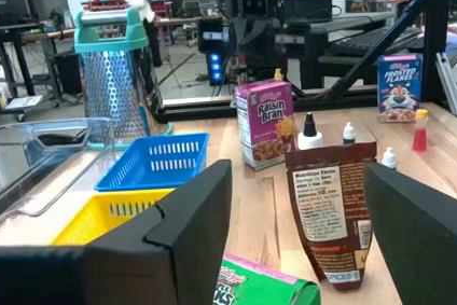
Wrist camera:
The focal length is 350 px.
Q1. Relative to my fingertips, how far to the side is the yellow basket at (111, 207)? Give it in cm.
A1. 17.7 left

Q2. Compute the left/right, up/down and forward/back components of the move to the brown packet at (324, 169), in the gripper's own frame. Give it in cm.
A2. 3.7 right / 8.6 down / 16.0 forward

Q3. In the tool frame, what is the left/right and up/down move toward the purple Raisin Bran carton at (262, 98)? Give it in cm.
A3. 1.9 left / 10.5 down

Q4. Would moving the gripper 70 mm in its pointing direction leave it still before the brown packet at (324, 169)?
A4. Yes

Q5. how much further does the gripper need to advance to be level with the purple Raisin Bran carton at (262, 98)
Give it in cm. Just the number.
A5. 41.4

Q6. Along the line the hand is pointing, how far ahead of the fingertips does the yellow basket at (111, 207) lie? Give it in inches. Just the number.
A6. 8.6

